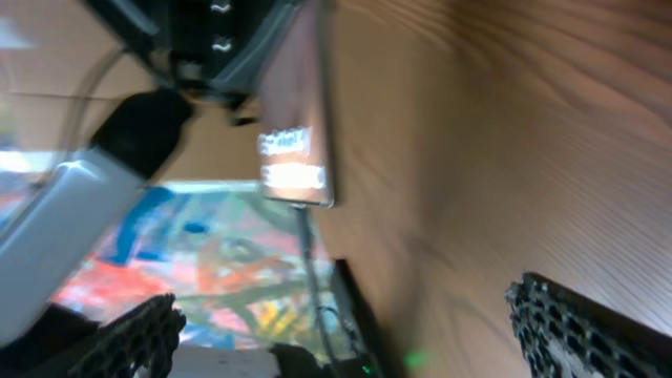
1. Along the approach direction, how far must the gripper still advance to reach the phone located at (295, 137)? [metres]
0.083 m
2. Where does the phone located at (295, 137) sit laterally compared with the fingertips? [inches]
0.7 in to the left
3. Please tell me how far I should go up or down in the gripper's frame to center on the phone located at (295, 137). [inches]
1.0 in up
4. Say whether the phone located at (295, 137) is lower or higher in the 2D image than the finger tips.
higher
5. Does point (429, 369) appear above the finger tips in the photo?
no
